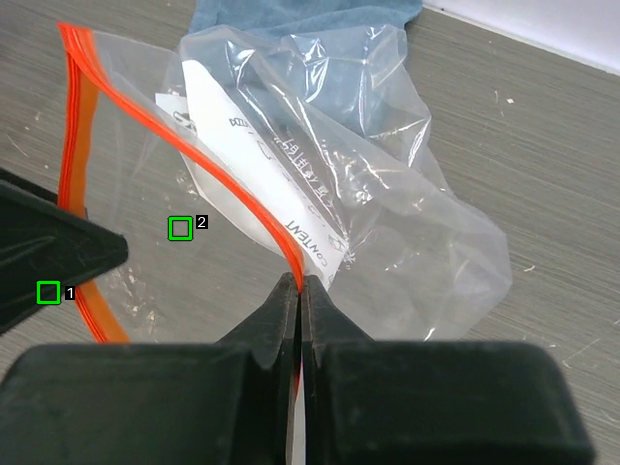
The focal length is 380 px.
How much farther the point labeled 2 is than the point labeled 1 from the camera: 21.6 cm.
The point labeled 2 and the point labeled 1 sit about 21.9 cm from each other.
